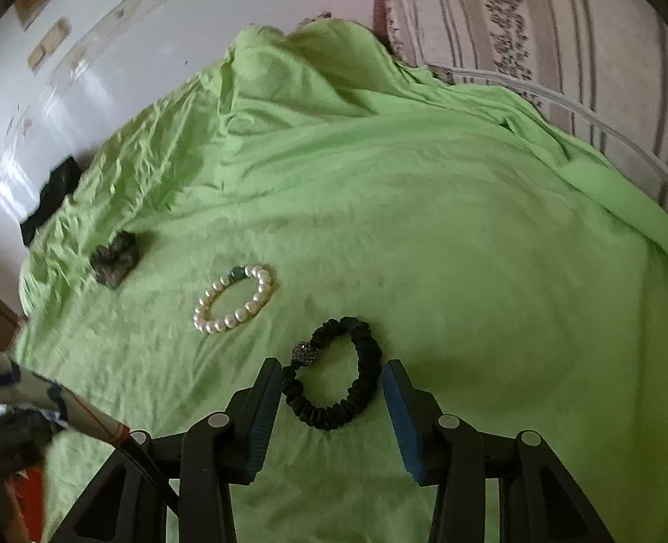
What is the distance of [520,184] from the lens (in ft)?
0.52

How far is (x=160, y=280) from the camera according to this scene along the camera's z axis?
29.6cm

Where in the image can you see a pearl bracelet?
(225, 322)

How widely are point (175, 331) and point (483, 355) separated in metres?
0.24

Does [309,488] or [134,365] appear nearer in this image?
[309,488]

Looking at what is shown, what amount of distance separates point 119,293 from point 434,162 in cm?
42.3

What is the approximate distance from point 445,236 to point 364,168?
0.11 m

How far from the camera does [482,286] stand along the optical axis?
5.18 inches

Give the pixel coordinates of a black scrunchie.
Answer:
(364, 365)

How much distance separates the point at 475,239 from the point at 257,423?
0.465ft

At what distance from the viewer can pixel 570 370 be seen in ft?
0.29

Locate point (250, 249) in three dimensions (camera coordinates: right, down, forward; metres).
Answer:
(-0.074, -0.020, 0.248)

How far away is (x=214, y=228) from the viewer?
0.31 m

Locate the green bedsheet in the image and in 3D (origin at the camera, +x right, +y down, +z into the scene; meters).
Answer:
(429, 203), at (0.063, -0.046, 0.178)

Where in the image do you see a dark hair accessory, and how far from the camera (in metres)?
(115, 259), 0.342 metres

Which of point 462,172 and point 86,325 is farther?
point 86,325

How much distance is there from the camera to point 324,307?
0.556 feet

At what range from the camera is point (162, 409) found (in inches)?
6.75

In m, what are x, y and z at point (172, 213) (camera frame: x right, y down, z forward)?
(-0.252, -0.094, 0.394)

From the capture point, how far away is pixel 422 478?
61 mm

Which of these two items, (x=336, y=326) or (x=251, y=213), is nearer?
(x=336, y=326)
